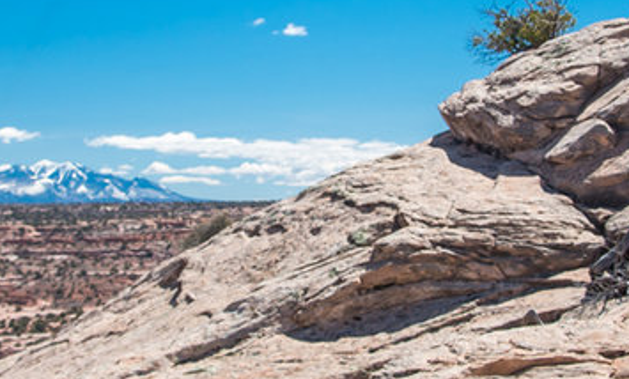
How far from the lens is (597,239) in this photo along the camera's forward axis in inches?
446

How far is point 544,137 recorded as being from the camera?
44.2 feet

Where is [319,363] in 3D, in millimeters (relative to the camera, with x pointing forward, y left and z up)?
(11077, -77, -2370)

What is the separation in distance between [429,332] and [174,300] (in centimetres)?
596

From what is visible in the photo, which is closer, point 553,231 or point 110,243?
point 553,231

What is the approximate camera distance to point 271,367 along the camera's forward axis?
11.2 meters

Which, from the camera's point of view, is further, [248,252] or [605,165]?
[248,252]

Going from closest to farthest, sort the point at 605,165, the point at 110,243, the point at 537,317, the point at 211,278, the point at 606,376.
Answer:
1. the point at 606,376
2. the point at 537,317
3. the point at 605,165
4. the point at 211,278
5. the point at 110,243

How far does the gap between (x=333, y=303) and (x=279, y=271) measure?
2.27 metres

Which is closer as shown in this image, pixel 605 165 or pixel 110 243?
pixel 605 165

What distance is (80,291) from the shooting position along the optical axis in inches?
2314

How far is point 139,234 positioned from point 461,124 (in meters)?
62.5

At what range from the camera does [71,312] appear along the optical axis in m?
52.0

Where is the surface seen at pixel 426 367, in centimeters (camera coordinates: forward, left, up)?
(970, -135, -212)

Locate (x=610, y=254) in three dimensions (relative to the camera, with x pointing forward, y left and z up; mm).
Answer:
(10629, -3966, -851)

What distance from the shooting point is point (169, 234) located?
74.4 m

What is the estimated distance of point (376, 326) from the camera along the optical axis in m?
11.5

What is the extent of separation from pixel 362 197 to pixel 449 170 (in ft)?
5.32

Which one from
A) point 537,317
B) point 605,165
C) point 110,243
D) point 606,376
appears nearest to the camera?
point 606,376

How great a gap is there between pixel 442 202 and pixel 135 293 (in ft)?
25.3

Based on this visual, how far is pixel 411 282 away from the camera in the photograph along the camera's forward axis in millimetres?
11774

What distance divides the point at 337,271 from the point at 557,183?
150 inches

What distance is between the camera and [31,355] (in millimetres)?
16770
